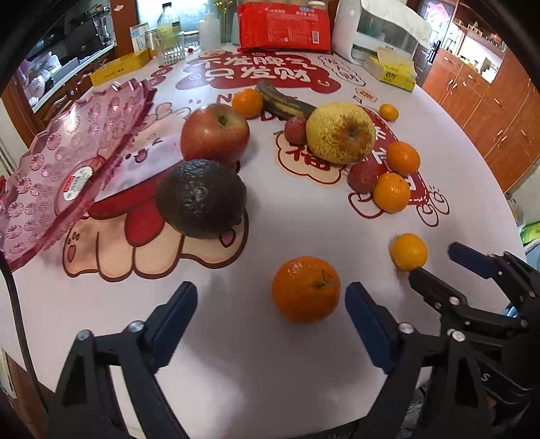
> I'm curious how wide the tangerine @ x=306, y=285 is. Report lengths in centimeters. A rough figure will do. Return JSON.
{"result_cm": 4}
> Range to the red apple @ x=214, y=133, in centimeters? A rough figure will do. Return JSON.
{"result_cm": 15}
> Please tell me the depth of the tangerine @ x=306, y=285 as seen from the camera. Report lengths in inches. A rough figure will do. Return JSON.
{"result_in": 5}
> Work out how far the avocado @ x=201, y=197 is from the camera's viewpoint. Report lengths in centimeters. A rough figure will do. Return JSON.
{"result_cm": 12}
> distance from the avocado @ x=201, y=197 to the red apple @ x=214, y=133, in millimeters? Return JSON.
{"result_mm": 65}
